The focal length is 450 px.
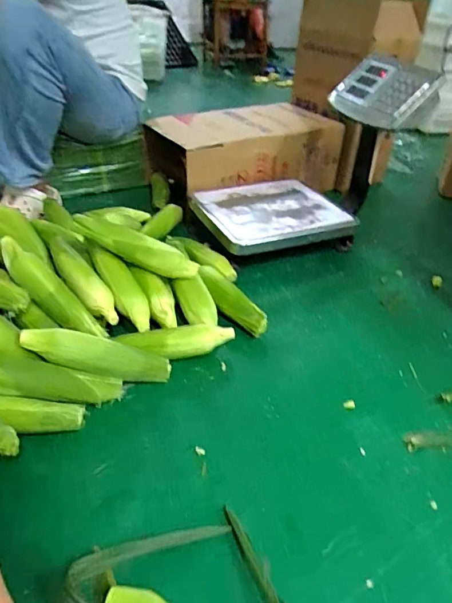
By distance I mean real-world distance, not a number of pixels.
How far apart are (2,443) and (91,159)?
0.916 metres

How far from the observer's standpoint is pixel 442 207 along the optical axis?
1453 millimetres

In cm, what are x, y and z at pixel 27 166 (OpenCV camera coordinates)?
(-48.1, -32.6, 108.3)

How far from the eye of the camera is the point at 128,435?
0.656 metres

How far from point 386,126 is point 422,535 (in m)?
0.830

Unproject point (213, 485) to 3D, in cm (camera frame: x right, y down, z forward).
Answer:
(-1.7, 24.9, 60.5)

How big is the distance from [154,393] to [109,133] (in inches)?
30.82

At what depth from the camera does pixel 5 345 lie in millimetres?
666

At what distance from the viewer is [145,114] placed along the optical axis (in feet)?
4.555

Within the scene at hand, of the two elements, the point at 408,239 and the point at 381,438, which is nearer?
the point at 381,438

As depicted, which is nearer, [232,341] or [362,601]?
[362,601]

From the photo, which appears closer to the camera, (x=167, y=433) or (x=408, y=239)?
(x=167, y=433)

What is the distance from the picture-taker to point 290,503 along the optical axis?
1.932ft

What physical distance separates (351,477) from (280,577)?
168 millimetres

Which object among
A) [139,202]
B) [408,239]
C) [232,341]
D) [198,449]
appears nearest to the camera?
[198,449]

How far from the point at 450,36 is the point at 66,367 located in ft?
6.294

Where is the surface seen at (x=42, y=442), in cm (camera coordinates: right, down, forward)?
(-26.2, 20.1, 63.8)

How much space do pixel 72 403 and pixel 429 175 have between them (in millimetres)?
1388

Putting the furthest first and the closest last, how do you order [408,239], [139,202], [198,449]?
[139,202] → [408,239] → [198,449]

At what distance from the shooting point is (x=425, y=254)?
114.4 centimetres

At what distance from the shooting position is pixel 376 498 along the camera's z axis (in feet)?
1.959

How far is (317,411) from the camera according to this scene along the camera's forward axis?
0.716 m

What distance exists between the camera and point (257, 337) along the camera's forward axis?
2.718 ft
